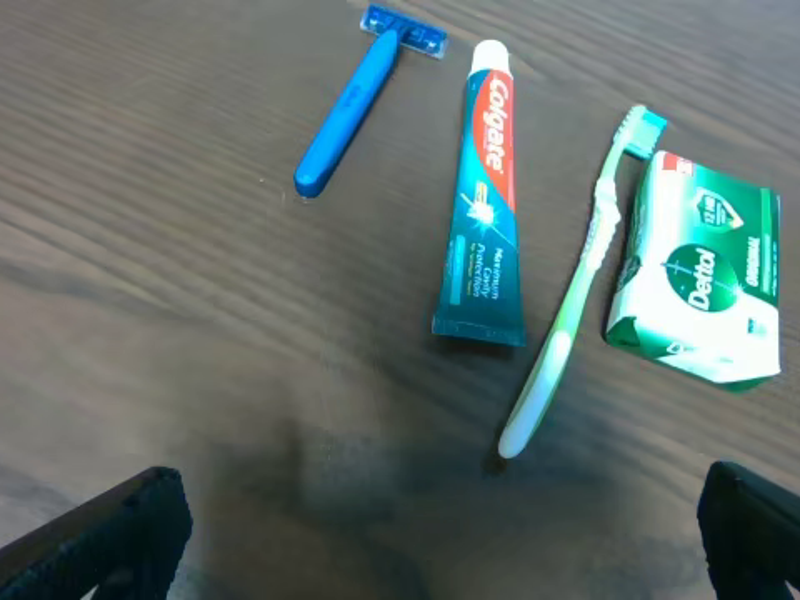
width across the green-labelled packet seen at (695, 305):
5.5 cm
